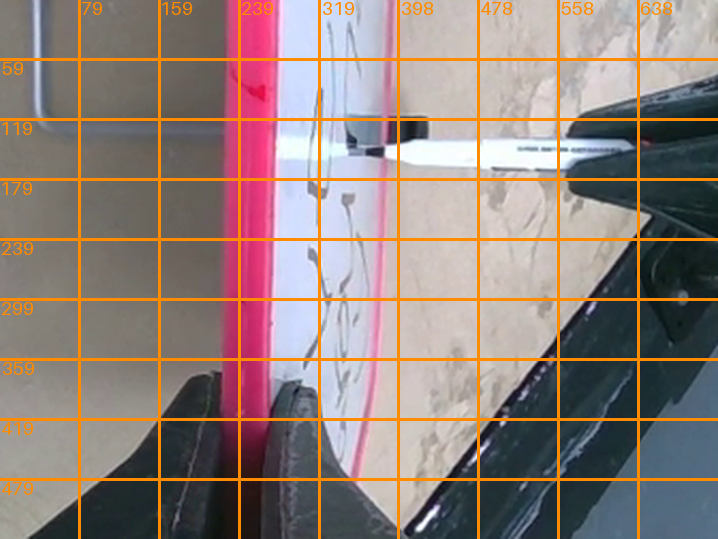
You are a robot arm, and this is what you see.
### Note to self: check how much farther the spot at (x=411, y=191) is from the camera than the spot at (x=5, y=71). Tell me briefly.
Something like 13.8 cm.

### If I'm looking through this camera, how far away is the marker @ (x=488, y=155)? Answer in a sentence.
I'd estimate 28.1 cm.

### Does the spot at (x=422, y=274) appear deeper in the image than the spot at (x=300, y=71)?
Yes

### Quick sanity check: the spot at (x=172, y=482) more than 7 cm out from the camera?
Yes

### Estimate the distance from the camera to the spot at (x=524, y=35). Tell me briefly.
Maybe 47.0 cm.

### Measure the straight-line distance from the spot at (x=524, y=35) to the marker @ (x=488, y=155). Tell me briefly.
Around 21.1 cm.

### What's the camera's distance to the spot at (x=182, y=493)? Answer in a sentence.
It's 9.6 cm away.

